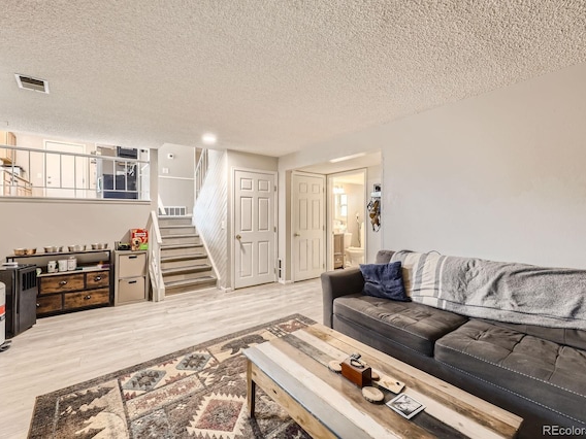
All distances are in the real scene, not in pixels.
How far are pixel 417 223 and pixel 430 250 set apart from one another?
0.33 m

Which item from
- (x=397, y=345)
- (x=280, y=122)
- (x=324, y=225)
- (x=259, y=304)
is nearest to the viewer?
(x=397, y=345)

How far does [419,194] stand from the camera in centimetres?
302

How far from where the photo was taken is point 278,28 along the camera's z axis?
5.22 ft

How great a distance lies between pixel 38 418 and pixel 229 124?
119 inches

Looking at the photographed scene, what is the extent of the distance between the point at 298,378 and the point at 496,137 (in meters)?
2.64

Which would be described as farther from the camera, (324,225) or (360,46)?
(324,225)

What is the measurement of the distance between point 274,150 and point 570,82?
3.45m

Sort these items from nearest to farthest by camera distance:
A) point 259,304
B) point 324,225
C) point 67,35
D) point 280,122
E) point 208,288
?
point 67,35 → point 280,122 → point 259,304 → point 208,288 → point 324,225

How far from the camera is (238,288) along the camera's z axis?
181 inches

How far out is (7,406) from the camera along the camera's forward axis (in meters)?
1.66

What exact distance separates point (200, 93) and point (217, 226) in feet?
9.22

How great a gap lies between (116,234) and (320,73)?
3.71 meters

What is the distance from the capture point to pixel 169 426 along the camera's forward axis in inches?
60.5

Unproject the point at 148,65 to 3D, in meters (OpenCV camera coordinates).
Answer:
(-1.09, -1.15, 1.93)

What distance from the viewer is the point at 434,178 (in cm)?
290

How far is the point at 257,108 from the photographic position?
9.14ft

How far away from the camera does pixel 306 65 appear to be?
78.8 inches

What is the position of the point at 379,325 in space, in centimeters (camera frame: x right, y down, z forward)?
(69, 85, 219)

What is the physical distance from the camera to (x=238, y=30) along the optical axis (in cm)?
160

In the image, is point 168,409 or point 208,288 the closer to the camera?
point 168,409

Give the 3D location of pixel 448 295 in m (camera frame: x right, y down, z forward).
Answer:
(1.33, 0.65, 2.37)

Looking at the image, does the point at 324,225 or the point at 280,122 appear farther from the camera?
the point at 324,225
